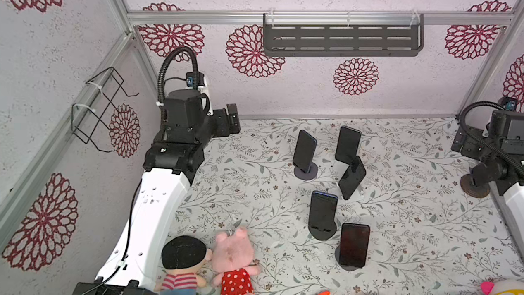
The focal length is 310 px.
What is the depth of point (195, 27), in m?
0.986
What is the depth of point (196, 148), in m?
0.548
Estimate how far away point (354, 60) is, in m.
1.095
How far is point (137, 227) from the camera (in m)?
0.442
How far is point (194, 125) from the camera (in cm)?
57.0
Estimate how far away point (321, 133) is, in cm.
119.0
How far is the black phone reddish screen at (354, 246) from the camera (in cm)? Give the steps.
Edge pixels: (339, 243), (368, 250)
Real span ≈ 7.9 cm
Span in the image = √((368 - 339)² + (250 - 243)²) = 30 px
Depth = focal length · real span / span in the image = 310 · 7.9 / 30 = 81.6 cm
